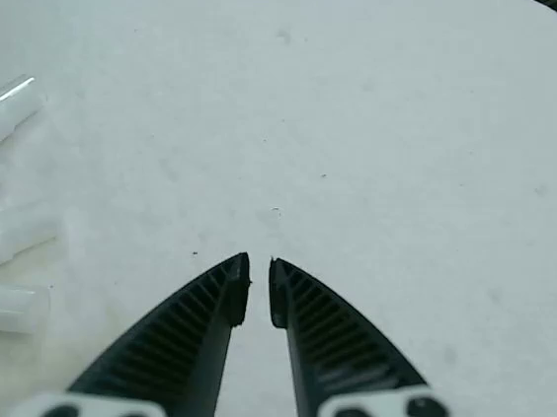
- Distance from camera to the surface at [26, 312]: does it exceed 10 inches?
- No.
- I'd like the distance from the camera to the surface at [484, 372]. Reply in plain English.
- 7.7 inches from the camera.
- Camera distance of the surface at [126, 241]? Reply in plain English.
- The depth is 8.3 inches.
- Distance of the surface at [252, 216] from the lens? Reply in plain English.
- The depth is 9.0 inches.
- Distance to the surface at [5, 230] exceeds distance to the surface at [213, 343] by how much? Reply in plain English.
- Looks like 3.4 inches.
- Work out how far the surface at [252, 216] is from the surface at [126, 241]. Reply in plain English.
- Around 2.4 inches, point to point.
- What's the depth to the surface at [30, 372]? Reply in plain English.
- Approximately 6.9 inches.
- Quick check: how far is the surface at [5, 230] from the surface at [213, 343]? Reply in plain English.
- It comes to 5.3 inches.
